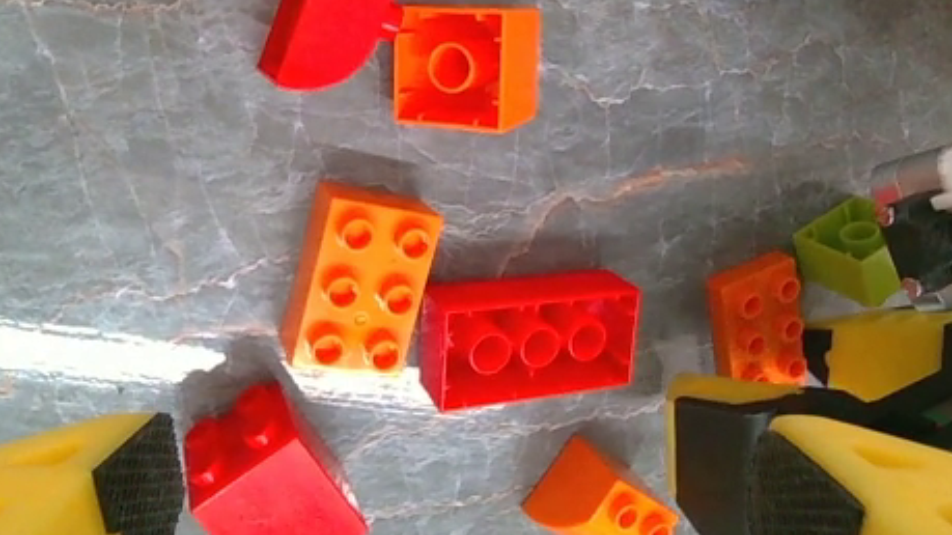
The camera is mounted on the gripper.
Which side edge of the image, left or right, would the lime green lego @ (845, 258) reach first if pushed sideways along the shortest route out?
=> right
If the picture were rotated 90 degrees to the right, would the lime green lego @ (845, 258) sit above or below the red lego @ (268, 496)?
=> below
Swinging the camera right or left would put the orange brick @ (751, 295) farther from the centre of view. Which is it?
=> left
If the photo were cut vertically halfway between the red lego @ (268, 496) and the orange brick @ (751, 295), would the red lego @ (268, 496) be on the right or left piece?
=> left
